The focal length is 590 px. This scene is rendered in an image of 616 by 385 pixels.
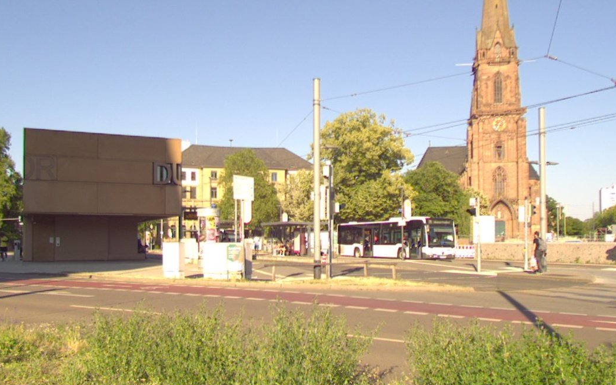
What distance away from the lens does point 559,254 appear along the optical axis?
135 ft

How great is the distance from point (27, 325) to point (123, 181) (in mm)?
25401

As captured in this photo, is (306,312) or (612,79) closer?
(306,312)

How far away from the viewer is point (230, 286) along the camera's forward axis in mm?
17917

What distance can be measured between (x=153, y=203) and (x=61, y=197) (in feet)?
17.5

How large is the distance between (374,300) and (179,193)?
2419 cm

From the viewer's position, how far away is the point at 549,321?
10941 mm

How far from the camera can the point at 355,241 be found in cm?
4721

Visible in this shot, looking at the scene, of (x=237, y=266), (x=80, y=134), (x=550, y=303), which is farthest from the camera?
(x=80, y=134)

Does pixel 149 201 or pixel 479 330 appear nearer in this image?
pixel 479 330

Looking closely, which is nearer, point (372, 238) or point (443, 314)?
point (443, 314)

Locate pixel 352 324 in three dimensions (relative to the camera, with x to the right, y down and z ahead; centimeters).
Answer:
(79, 230, 1047)

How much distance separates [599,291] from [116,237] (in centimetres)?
2946

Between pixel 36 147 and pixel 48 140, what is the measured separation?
2.58ft

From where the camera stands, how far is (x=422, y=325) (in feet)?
34.2

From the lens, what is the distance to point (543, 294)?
17035mm

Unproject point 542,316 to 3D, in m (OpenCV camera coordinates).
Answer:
(4.61, 2.38, 11.74)

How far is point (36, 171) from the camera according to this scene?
107 feet

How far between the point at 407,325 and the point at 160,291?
861 centimetres

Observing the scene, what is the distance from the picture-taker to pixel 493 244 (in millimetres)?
46836

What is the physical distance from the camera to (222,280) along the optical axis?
2048cm

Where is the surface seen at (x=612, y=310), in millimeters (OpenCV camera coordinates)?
(6457, 2451, 12768)

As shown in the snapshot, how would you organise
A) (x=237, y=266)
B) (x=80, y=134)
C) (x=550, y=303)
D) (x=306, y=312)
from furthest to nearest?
1. (x=80, y=134)
2. (x=237, y=266)
3. (x=550, y=303)
4. (x=306, y=312)
